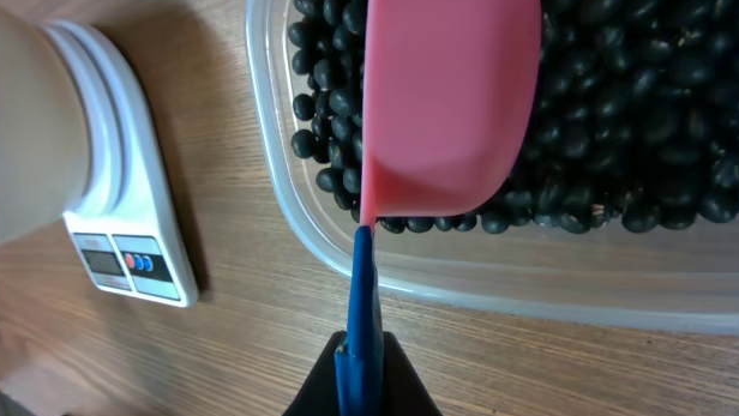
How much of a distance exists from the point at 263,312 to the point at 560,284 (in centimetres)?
22.2

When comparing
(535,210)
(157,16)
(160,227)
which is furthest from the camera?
(160,227)

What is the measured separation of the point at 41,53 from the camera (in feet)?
0.75

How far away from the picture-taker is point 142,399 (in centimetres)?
42.7

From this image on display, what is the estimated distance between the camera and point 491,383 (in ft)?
0.64

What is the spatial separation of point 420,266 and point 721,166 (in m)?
0.08

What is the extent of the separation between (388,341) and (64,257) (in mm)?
495

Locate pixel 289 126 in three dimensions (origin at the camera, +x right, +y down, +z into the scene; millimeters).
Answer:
(-27, -27, 129)

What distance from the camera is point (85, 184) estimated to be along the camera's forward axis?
26.3 centimetres

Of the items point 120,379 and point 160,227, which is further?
point 120,379

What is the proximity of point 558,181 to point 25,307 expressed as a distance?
73.0 cm

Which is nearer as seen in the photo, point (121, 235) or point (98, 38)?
point (98, 38)

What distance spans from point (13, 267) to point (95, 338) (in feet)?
0.70

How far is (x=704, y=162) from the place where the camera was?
0.10 metres

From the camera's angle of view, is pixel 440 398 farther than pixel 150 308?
No

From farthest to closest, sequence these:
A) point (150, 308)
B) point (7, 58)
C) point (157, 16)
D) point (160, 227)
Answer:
point (150, 308), point (160, 227), point (157, 16), point (7, 58)

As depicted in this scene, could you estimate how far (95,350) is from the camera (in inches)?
18.11

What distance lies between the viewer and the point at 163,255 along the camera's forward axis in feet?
0.92

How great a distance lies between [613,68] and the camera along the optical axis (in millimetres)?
101

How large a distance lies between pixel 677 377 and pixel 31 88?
1.126ft

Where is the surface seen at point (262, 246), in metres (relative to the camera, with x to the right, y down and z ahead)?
(-0.071, 0.025, 0.256)

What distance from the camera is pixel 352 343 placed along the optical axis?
0.230 feet

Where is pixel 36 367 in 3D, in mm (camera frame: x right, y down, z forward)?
(-533, 256, 612)
